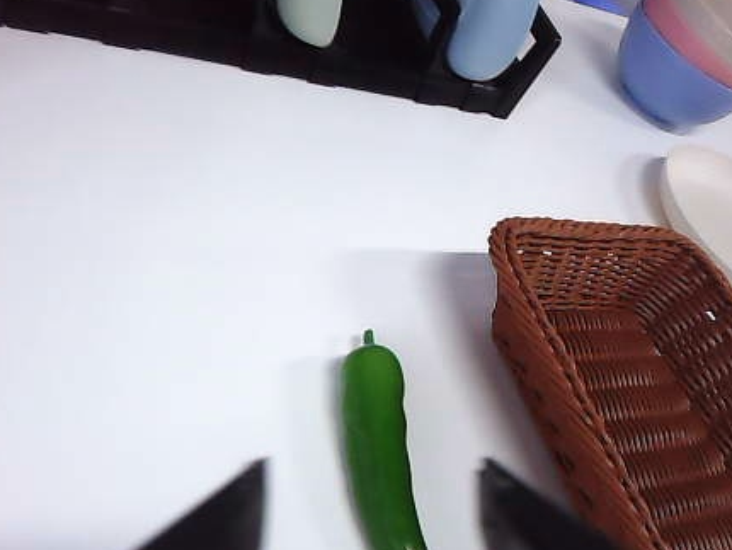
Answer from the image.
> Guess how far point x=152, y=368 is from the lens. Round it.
14 in.
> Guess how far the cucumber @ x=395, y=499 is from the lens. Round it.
13 in.
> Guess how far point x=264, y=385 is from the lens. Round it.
15 in.
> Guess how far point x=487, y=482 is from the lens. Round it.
5 in.
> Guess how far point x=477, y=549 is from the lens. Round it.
15 in.
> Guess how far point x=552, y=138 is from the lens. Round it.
26 in.
